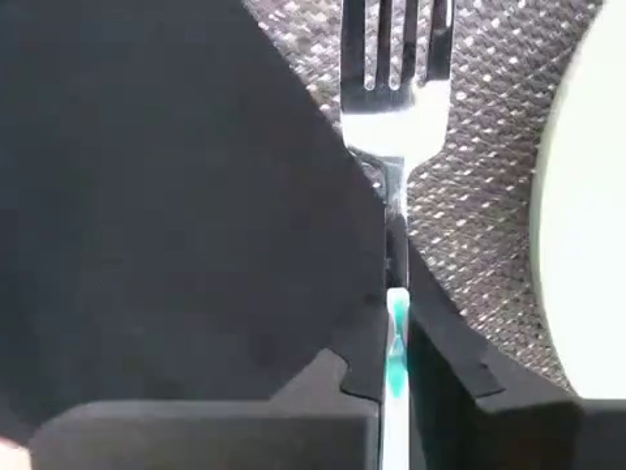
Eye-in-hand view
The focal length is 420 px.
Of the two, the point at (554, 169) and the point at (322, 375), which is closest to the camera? The point at (322, 375)
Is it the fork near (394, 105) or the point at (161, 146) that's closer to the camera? The fork near (394, 105)
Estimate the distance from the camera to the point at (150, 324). 13.2cm
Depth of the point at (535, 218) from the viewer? 11.5cm
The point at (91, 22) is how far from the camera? 11.7cm
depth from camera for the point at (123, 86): 12.0cm
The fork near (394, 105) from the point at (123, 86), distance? 7.4cm
